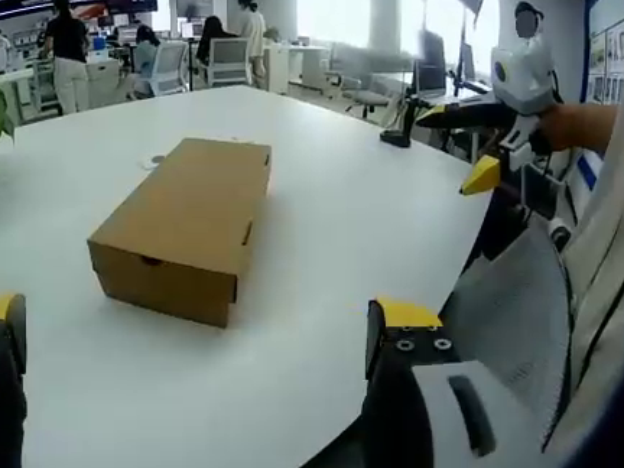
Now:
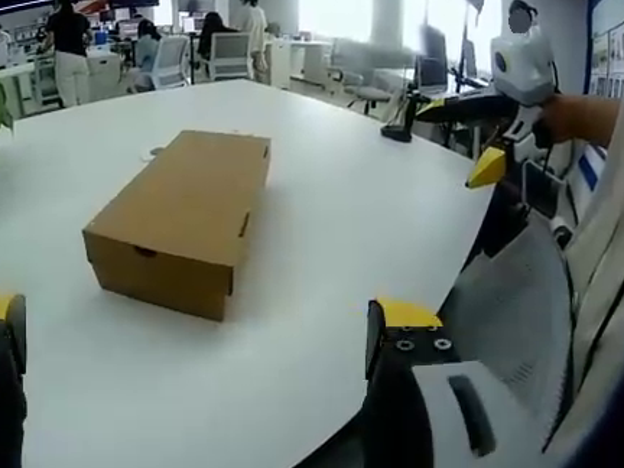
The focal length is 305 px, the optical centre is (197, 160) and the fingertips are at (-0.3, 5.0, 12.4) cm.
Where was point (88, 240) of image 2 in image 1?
[93, 249]
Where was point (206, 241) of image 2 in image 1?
[209, 250]
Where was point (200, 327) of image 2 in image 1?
[203, 333]
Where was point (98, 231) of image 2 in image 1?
[104, 241]
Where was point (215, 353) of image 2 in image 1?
[218, 359]
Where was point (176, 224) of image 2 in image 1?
[181, 233]
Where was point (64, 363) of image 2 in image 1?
[67, 365]
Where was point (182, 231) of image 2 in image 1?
[186, 241]
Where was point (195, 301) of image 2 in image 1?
[199, 308]
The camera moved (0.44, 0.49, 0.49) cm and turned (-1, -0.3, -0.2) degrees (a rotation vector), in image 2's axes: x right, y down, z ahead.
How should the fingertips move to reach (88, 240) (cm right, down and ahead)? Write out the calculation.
In image 1: (93, 249)
Lens distortion: small
Corrected for the turn = (93, 249) rotated by (1, 0.3, 0.2) degrees = (95, 243)
Disparity in x = 95 - 88 = 7 px, too small to triangulate
Estimated depth ≈ 29.1 cm
Right of the camera ≈ -11.2 cm
Down from the camera ≈ 8.2 cm
Offset = (right, down, depth) - fingertips = (-11.2, 8.2, 29.1) - (-0.3, 5.0, 12.4) = (-10.9, 3.2, 16.7) cm
Would closing now pinch that exact spot? no
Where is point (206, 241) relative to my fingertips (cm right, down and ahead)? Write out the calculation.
In image 1: (209, 250)
Lens distortion: small
Corrected for the turn = (209, 250) rotated by (1, 0.3, 0.2) degrees = (210, 244)
Disparity in x = 210 - 206 = 4 px, too small to triangulate
Estimated depth ≈ 27.5 cm
Right of the camera ≈ 0.8 cm
Down from the camera ≈ 7.5 cm
Offset = (right, down, depth) - fingertips = (0.8, 7.5, 27.5) - (-0.3, 5.0, 12.4) = (1.1, 2.5, 15.1) cm
Would closing now pinch that exact spot? no
